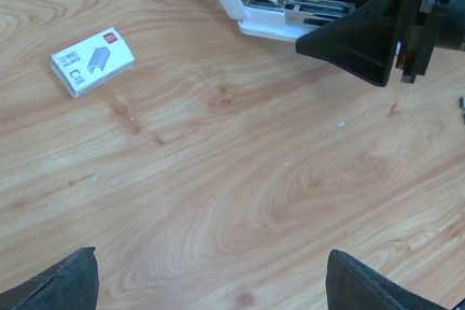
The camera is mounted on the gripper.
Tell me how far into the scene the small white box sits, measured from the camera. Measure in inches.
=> Depth: 13.4 in.
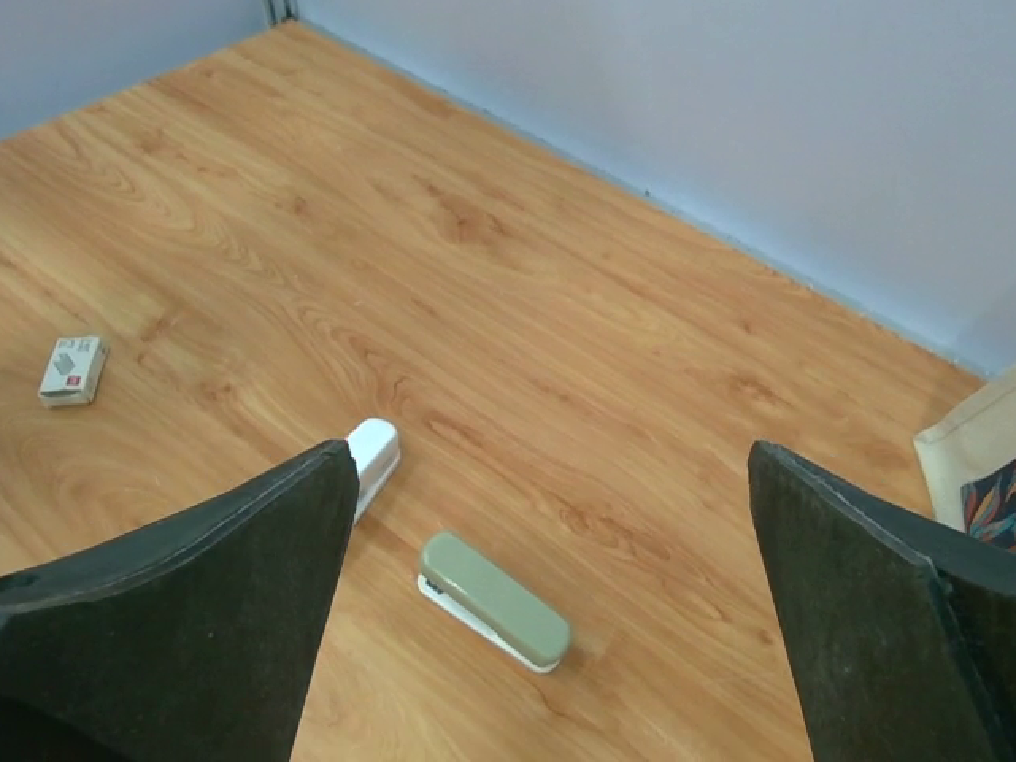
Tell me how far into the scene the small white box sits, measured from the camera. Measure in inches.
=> Depth: 20.2 in.
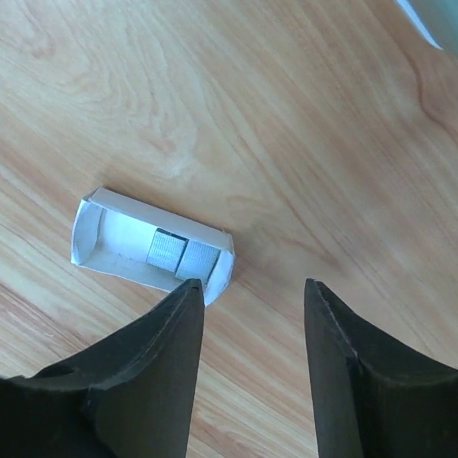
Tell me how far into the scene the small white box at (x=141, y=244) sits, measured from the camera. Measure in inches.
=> Depth: 6.7 in.
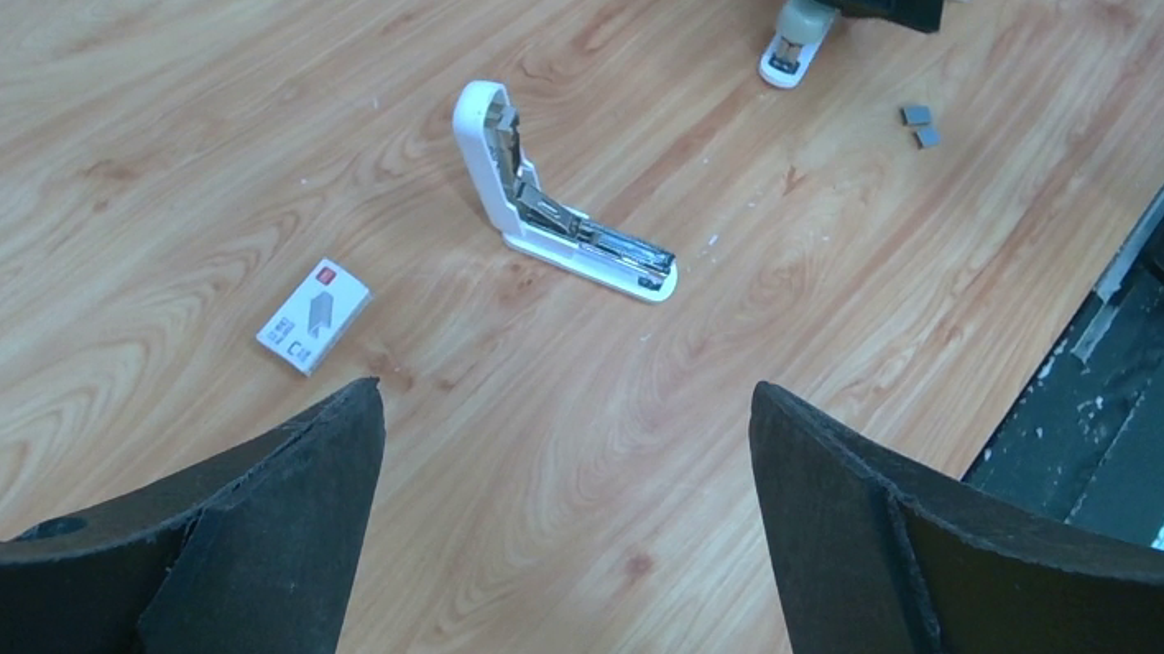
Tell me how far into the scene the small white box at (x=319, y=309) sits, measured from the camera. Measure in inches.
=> Depth: 14.3 in.
